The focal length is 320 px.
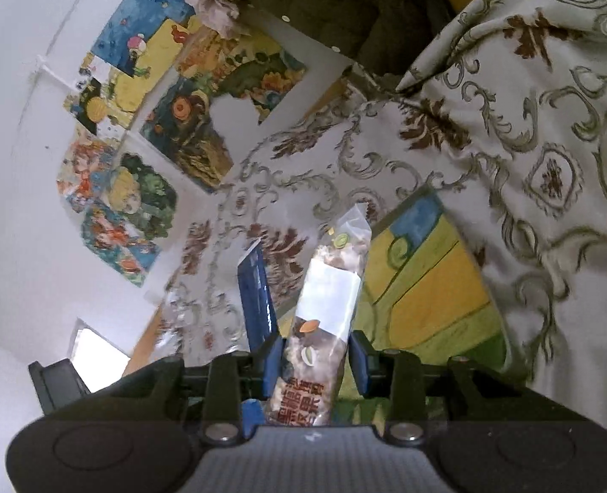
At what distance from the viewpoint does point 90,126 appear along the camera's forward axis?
0.92 metres

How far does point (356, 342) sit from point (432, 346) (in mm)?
169

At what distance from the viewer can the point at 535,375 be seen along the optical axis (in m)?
0.15

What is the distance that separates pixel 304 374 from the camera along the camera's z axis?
11.9 cm

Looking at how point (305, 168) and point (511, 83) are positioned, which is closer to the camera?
point (511, 83)

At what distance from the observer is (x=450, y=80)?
15.23 inches

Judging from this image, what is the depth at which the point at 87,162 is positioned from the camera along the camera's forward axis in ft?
3.24

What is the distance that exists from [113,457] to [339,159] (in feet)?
1.69

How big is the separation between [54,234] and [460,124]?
1.56m

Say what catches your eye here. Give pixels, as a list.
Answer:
- clear nut bar packet (330, 300)

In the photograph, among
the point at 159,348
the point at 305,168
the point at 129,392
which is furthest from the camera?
the point at 159,348

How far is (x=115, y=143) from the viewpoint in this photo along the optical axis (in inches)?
37.91

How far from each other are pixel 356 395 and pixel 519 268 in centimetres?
19.9

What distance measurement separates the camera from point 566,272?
0.16 m

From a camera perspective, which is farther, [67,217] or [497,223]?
[67,217]

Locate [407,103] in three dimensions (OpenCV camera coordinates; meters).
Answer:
(0.177, -0.249, 0.486)

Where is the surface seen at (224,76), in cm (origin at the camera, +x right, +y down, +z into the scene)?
(-25.4, -54.3, 88.2)

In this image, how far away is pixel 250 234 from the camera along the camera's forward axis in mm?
615
